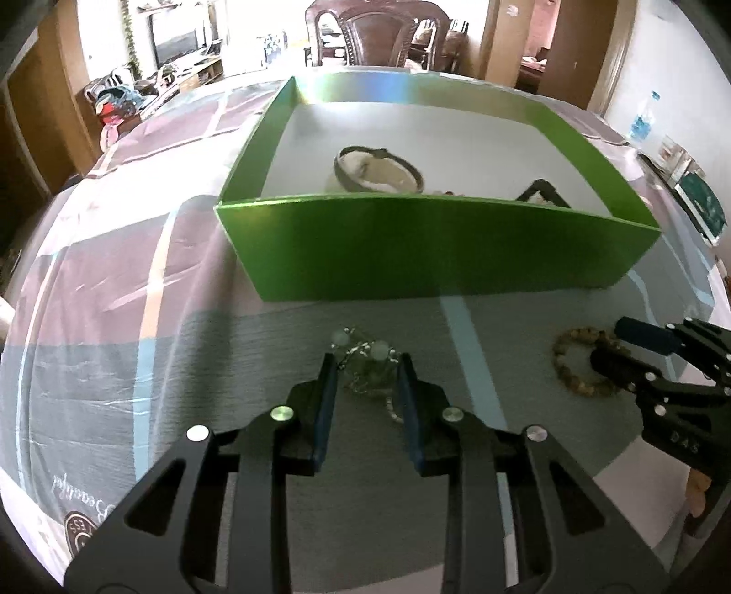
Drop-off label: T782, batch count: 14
**Question:** What's the depth to the surface at (419, 408)? Measure in centimeters. Leave out the unit.
**Answer:** 8.3

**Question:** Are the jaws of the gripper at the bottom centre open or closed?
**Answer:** They are open, with a gap between the two black fingers.

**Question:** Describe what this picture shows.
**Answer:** A black gripper reaches toward a small beaded, silvery piece of jewellery on a patterned cloth, with a green-sided white-bottomed box holding a few items behind it, a beaded bracelet and another black gripper at the right, and a room with a chair in the background.

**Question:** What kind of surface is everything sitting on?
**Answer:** A table or similar flat surface covered with a striped and blocked cloth in grey, mauve, white and pale blue.

**Question:** How far is the green box at (411, 255) from me, looking through this camera? Measure in centimeters. Leave out the unit.
**Answer:** 12.6

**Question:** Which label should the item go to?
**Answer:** T782

